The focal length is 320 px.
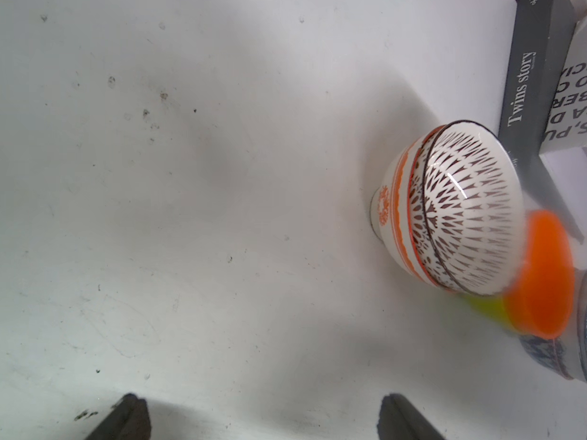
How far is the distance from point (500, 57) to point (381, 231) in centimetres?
33.3

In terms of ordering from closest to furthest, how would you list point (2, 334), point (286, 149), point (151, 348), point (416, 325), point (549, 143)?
point (2, 334) → point (151, 348) → point (286, 149) → point (416, 325) → point (549, 143)

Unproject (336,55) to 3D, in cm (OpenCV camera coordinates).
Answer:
(3.3, -12.2, 26.1)

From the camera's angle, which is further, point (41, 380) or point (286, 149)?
point (286, 149)

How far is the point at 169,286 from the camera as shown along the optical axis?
0.582ft

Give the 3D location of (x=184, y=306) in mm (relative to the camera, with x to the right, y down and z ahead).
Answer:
(-65, 48, 182)

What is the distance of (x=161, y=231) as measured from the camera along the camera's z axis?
0.176 meters

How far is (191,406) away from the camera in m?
0.182

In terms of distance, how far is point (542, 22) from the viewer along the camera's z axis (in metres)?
0.430

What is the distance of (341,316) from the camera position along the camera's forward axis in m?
0.253

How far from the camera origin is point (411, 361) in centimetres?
30.3

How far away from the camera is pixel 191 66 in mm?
191

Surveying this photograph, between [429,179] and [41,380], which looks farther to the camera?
[429,179]

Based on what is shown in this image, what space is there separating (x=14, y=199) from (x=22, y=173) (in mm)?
12

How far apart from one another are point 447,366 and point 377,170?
8.11 inches

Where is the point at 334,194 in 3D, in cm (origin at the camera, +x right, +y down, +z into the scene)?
(3.1, -1.9, 25.3)

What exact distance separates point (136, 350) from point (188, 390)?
3.9 cm

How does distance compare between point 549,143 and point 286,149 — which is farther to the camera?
point 549,143

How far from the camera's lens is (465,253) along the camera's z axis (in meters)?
0.269

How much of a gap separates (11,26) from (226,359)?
0.645 feet

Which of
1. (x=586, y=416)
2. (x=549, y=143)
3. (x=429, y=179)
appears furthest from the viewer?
(x=586, y=416)

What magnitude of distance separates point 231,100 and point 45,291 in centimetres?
14.5

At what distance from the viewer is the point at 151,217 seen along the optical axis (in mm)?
173
